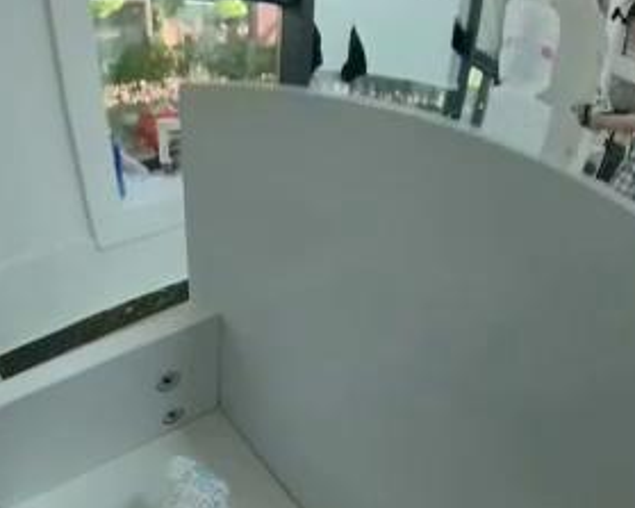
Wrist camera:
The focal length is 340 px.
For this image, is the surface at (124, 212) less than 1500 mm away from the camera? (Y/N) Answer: Y
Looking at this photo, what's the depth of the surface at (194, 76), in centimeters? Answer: approximately 124.3 cm
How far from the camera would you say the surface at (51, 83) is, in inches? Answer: approximately 24.6 in
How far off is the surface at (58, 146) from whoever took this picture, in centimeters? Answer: approximately 68.0 cm
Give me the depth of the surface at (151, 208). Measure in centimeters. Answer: approximately 93.8 cm
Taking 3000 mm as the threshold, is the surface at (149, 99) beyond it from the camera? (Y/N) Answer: N
